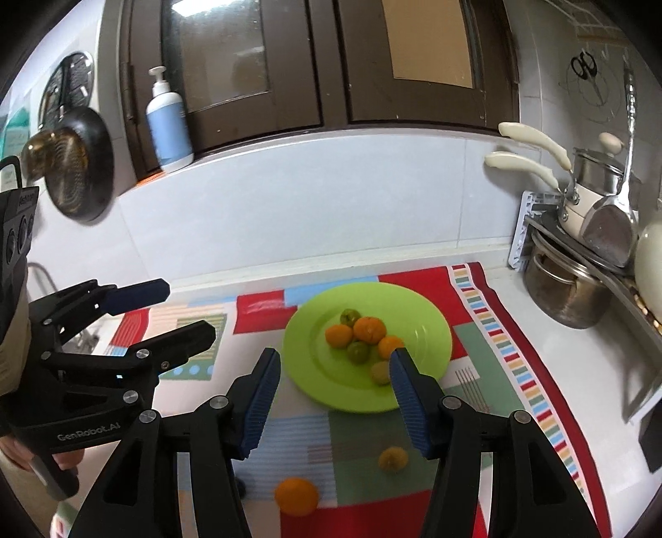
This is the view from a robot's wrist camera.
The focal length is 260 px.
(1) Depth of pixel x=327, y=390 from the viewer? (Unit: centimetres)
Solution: 26.6 centimetres
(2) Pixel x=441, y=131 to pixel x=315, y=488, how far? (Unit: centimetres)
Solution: 49.3 centimetres
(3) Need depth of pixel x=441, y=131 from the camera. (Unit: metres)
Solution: 0.332 metres
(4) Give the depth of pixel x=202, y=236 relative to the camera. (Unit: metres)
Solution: 0.372 metres
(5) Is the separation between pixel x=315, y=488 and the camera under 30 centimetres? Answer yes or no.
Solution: yes
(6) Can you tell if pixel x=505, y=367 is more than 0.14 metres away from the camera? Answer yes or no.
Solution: yes
